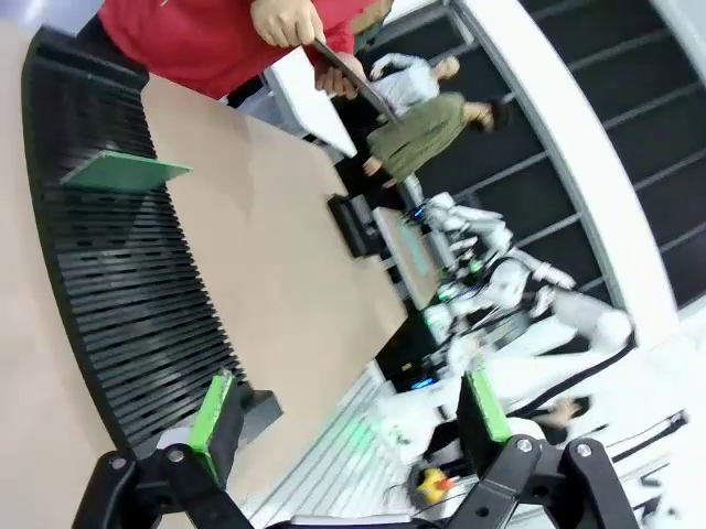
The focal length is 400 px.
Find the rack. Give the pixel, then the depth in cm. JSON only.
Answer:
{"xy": [121, 297], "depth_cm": 30.9}

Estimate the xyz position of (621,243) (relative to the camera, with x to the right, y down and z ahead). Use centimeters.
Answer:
(317.9, -32.4, 398.5)

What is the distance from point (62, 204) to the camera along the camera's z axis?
27.9cm

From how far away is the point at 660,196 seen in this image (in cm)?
386.7

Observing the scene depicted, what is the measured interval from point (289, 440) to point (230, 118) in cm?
57.9

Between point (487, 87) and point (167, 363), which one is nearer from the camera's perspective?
point (167, 363)

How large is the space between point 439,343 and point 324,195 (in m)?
1.33

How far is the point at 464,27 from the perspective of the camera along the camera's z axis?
14.042 feet

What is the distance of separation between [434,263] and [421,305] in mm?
920

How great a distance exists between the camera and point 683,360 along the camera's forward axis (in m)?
3.20

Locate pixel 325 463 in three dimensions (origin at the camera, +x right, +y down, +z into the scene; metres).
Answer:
(-0.054, 0.392, 0.748)

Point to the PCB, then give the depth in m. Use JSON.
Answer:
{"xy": [124, 172], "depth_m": 0.322}

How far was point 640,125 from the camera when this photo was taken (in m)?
3.81

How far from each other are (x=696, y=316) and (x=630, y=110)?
273.7cm

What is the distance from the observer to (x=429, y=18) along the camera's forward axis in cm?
437.5

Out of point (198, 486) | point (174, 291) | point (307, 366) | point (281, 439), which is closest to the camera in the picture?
point (198, 486)

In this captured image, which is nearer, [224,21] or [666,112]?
[224,21]

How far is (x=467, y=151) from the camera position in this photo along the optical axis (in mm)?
4647

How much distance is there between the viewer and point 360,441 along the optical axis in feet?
2.92
